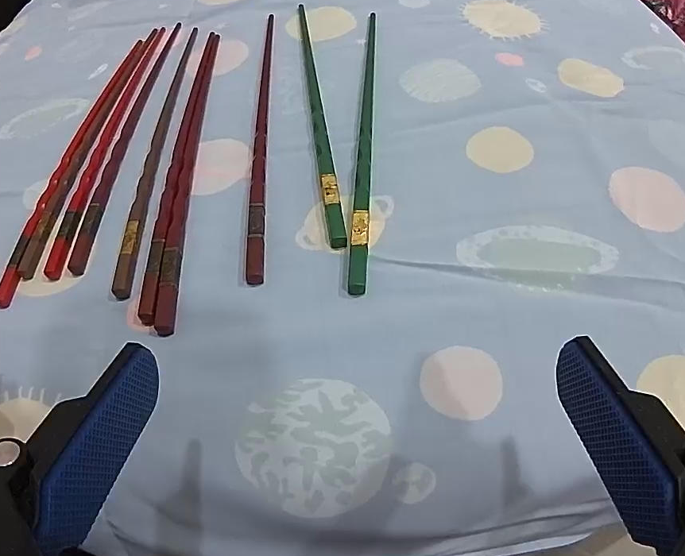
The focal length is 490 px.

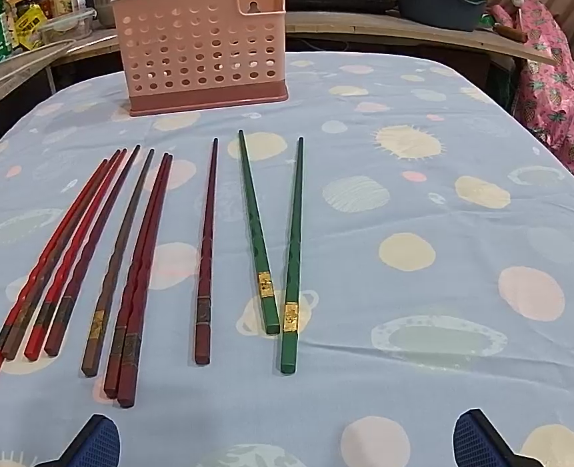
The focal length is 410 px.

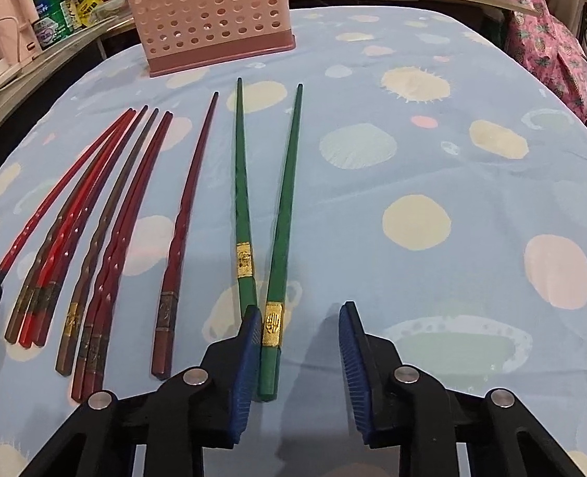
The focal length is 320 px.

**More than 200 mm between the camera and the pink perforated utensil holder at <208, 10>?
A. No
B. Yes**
B.

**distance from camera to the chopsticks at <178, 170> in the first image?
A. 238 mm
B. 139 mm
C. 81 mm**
A.

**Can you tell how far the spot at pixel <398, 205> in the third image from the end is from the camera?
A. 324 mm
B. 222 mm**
B.

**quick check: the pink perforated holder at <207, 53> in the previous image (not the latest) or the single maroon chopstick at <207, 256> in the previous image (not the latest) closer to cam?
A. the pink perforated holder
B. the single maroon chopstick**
B.

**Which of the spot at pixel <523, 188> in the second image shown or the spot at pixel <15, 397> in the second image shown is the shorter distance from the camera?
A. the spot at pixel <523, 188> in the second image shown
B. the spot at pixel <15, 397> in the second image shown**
B.

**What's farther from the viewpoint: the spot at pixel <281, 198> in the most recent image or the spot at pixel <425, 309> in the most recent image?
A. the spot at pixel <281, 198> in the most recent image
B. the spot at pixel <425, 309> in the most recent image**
A.

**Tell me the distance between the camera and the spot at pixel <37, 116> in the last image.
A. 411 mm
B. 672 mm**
A.

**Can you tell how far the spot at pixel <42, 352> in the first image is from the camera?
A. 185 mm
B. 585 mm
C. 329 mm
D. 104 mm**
A.

